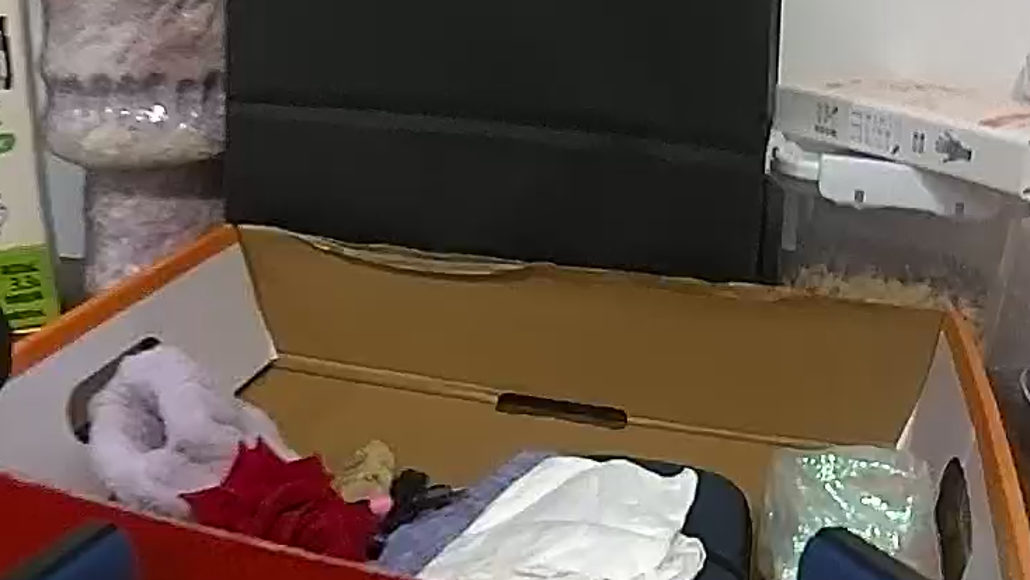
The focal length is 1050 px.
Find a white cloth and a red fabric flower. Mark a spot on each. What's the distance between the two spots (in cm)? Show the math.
White cloth: at (580, 534), depth: about 28.4 cm
Red fabric flower: at (284, 502), depth: about 29.3 cm
Difference across the image: about 8.4 cm
Depth difference = 29.3 - 28.4 = 0.9 cm
Total distance = sqrt(difference across the image^2 + depth difference^2) = sqrt(8.4^2 + 0.9^2) = 8.4 cm
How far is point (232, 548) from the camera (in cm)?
24.3
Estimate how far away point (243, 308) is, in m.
0.476
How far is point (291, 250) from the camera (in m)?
0.472
